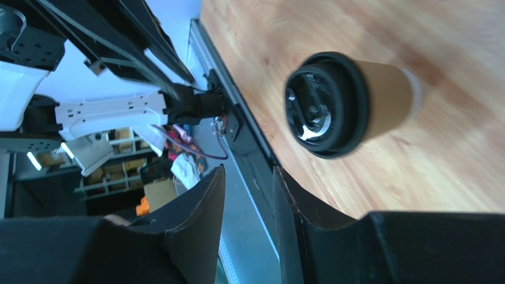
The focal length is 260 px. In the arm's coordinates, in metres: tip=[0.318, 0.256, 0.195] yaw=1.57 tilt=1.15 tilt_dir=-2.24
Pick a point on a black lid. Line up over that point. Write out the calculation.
Black lid: at (326, 89)
Spot straight below the gripper: (353, 146)
Gap right in the image: about -0.017 m
Gap up in the image: about 0.042 m
Image right, in the arm's axes = (cos(yaw), sin(yaw)) = (cos(1.57), sin(1.57)) = (0.001, 1.000)
Image up, in the arm's axes = (-sin(yaw), cos(yaw)) = (-1.000, 0.001)
Move = gap right * image right + gap up * image up = -0.017 * (0.001, 1.000) + 0.042 * (-1.000, 0.001) = (-0.042, -0.017) m
Goal = tip + move = (0.318, 0.256) + (-0.042, -0.017) = (0.276, 0.239) m
Length of the move = sqrt((-0.042)^2 + (-0.017)^2) = 0.045 m
Lined up before moving (within 0.02 m)? 0.045 >= 0.02, so no
